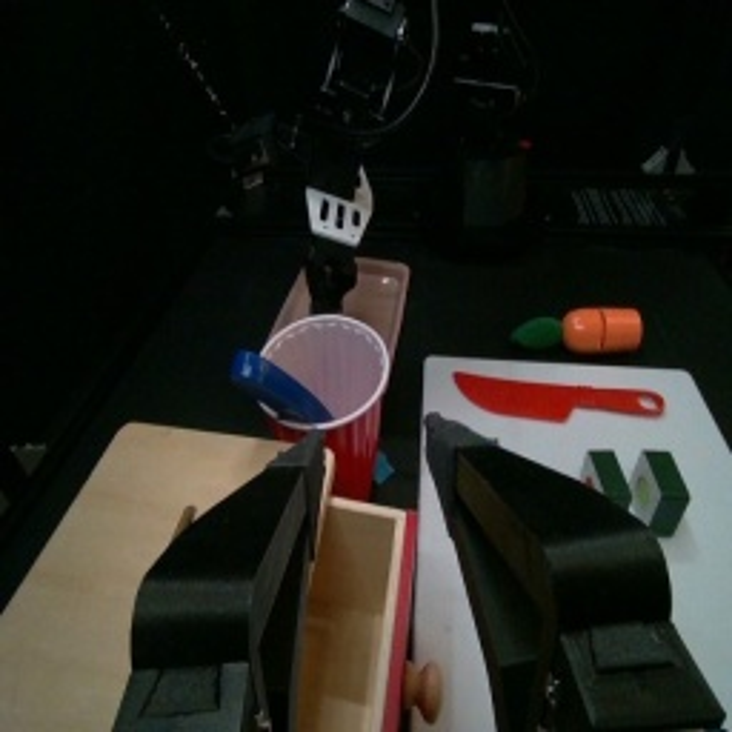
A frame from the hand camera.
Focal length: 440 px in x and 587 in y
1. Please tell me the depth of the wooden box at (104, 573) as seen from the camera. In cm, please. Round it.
21 cm
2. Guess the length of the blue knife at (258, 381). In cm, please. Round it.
6 cm
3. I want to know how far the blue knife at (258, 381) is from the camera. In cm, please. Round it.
24 cm
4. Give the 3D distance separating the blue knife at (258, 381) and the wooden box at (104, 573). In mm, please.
102 mm
